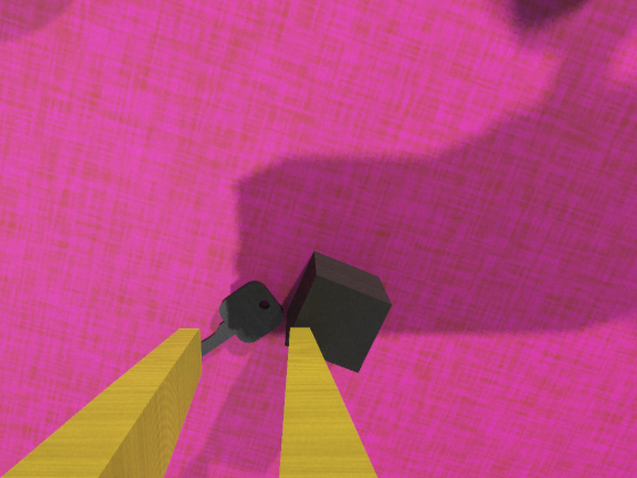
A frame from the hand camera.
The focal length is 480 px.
<question>For the log: distance between the block at (339, 309) and the key at (245, 316) (mm)?</question>
<answer>44 millimeters.</answer>
<question>How far is the surface at (50, 31) away from the surface at (221, 136) (mm)?</question>
<answer>66 millimeters.</answer>
<question>Range to the surface at (63, 63) (mm)?</question>
<answer>163 millimeters.</answer>
